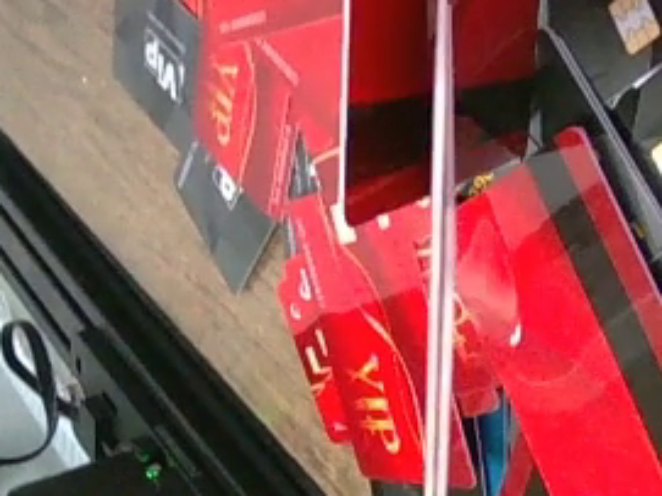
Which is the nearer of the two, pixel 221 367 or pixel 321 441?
pixel 321 441

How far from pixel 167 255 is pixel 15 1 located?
0.161 m

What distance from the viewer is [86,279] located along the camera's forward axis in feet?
1.555

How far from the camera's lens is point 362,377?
274 mm

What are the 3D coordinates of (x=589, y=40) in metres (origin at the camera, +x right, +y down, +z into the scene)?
(0.052, -0.041, 0.189)

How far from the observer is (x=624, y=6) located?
0.594 ft

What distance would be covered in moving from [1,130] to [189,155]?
0.253m

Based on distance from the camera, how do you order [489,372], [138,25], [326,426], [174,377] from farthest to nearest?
[174,377], [138,25], [326,426], [489,372]

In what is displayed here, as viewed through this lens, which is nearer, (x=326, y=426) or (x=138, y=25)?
(x=326, y=426)

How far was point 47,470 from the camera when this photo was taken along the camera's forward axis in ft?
1.873

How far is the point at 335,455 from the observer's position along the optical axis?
317 millimetres

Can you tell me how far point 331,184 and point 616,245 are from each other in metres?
0.100

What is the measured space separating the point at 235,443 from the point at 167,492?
0.044m

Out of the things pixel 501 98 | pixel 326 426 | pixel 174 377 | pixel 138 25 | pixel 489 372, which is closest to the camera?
pixel 501 98

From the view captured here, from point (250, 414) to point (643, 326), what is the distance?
20.5cm

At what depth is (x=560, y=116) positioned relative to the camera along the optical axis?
0.196 m

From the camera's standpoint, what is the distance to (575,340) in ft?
0.661

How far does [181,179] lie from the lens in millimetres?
360

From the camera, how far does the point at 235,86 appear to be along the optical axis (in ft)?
1.002

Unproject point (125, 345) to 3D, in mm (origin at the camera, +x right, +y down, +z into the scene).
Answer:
(-91, 45, 437)

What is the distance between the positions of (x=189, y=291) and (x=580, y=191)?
218 mm

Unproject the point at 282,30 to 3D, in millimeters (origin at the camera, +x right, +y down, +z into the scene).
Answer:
(-13, -59, 266)
